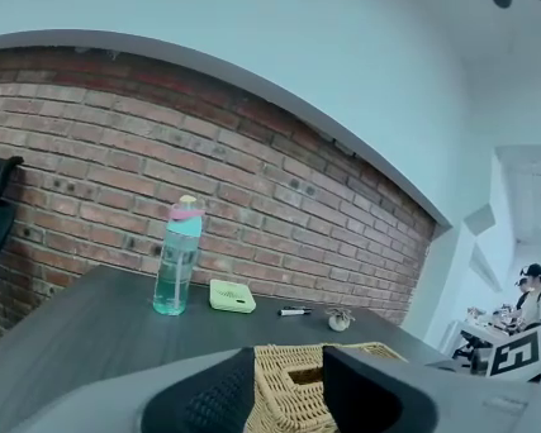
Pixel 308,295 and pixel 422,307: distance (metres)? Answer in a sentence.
A string stretched from pixel 308,295 to pixel 422,307 would measure 0.931 m.
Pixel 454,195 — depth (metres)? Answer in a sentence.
Pixel 454,195 has a depth from the camera of 0.949 m.
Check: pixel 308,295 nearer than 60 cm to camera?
nope
